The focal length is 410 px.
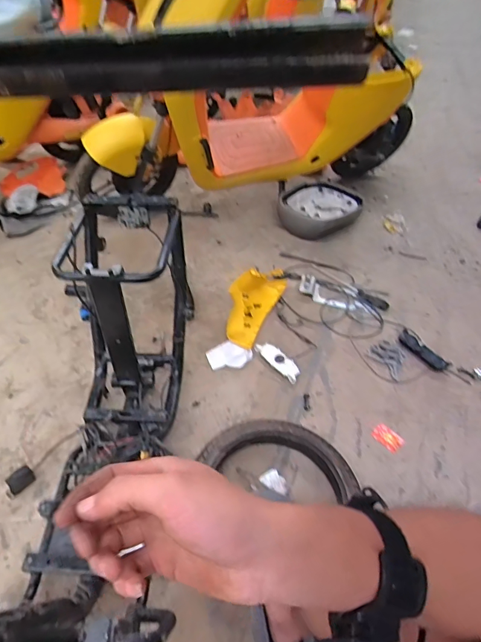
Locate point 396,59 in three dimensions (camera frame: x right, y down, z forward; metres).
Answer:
(0.529, -0.890, 1.411)

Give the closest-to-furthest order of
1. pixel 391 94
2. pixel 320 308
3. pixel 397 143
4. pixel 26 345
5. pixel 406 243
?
pixel 26 345 → pixel 320 308 → pixel 391 94 → pixel 406 243 → pixel 397 143

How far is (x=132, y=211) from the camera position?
2.981 ft

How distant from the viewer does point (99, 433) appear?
0.892 metres

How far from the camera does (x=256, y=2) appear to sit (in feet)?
6.460

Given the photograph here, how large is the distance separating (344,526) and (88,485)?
16.4cm

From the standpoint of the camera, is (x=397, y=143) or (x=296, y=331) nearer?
(x=296, y=331)

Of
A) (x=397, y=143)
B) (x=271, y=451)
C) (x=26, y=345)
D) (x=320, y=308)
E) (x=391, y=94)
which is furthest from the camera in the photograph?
(x=397, y=143)

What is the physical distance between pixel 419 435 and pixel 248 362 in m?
0.465

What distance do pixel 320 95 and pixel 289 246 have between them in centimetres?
51.0

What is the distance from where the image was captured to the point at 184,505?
8.81 inches

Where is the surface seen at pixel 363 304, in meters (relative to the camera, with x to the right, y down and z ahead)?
(0.404, -0.053, 1.351)

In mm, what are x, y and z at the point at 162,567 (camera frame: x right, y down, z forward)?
(-51, 163, 266)

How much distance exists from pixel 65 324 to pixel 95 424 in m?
0.417

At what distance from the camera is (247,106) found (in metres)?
2.256

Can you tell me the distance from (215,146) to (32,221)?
0.729 m

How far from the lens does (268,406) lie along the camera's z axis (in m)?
1.045

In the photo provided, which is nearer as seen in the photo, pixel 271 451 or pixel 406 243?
pixel 271 451

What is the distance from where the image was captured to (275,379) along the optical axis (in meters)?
1.095

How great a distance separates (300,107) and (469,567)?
1.517 meters

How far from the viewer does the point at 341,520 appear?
10.22 inches

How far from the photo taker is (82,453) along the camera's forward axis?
34.30 inches
